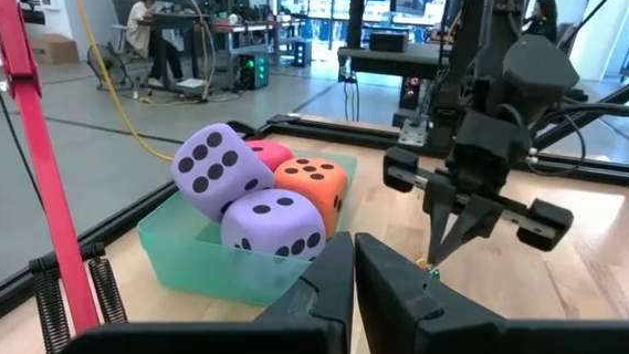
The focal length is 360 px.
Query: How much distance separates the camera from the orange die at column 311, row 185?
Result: 40.2 cm
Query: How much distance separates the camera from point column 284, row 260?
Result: 29.5 cm
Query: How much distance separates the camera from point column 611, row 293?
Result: 38.5 cm
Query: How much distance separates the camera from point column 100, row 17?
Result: 496.8 cm
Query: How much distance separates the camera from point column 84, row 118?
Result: 337.5 cm
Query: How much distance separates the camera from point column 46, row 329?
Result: 16.6 cm
